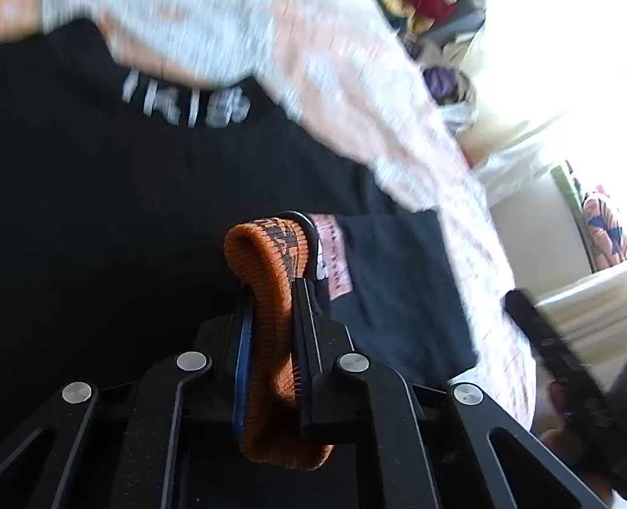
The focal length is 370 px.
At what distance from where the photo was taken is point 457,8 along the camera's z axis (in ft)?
4.848

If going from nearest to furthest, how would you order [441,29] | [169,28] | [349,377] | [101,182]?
[349,377] < [101,182] < [169,28] < [441,29]

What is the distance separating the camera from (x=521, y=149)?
143.0cm

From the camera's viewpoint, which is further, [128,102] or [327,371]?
[128,102]

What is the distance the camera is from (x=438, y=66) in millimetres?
1414

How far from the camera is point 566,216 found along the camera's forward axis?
1.440 m

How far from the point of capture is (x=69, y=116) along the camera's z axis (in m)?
0.129

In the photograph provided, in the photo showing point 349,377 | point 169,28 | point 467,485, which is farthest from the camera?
point 169,28

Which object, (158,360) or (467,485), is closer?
(467,485)

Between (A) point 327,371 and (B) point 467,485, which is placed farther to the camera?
(A) point 327,371

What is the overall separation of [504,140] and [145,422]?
186.2 cm

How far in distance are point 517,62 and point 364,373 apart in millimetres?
1982

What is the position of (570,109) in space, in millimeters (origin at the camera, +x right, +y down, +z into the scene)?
(1172, -580, 1263)

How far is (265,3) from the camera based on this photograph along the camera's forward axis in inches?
13.10

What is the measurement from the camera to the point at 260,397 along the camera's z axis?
10.5cm

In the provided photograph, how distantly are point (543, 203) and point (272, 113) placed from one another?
67.06 inches

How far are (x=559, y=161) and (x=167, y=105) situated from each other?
1.789 metres

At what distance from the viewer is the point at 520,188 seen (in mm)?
1535

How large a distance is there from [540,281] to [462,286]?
1.440 m

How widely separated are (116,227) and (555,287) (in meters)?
1.816

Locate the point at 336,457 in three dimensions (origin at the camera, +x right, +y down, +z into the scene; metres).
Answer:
(0.015, 0.112, 0.182)

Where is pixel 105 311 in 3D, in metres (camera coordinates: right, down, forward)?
(-0.078, 0.024, 0.124)

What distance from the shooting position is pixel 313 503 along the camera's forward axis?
0.160 meters
